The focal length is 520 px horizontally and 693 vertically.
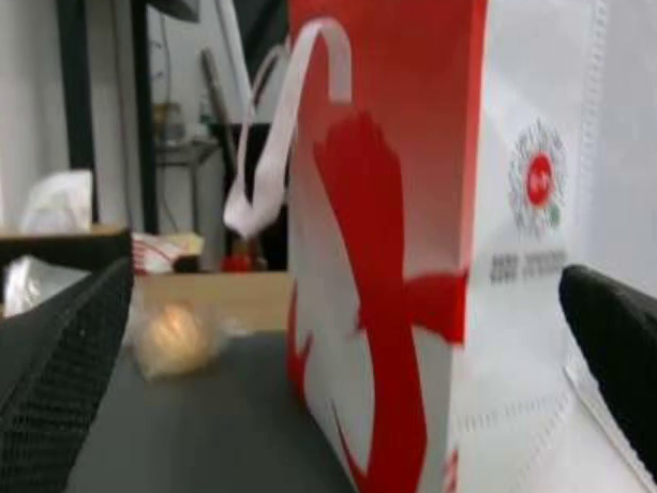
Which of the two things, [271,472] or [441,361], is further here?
[271,472]

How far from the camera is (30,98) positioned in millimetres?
880

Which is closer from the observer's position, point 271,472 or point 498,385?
point 498,385

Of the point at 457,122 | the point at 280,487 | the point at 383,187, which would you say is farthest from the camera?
the point at 280,487

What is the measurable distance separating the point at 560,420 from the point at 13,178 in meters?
0.865

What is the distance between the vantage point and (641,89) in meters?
0.268

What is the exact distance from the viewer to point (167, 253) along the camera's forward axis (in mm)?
1305

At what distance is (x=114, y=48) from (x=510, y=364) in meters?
1.192

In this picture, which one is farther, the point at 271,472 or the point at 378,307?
the point at 271,472

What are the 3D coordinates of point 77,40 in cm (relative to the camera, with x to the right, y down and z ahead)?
(-44.3, -27.3, 89.0)

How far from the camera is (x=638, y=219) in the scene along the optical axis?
0.278 m

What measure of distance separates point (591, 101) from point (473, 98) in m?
0.072

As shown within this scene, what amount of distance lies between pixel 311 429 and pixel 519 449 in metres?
0.222

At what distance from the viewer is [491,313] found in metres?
0.246

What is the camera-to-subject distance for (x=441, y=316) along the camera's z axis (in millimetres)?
246

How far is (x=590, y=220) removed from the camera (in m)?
0.266

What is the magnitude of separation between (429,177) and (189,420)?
0.313 metres

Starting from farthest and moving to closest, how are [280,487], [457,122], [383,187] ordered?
[280,487] > [383,187] > [457,122]

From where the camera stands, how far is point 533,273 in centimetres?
25.3

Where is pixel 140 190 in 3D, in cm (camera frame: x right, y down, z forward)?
(-52.7, -11.8, 143.0)

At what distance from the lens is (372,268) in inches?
11.68

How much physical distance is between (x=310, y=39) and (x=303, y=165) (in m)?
0.098

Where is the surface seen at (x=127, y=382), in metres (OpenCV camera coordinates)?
(-0.211, 0.107, 0.531)
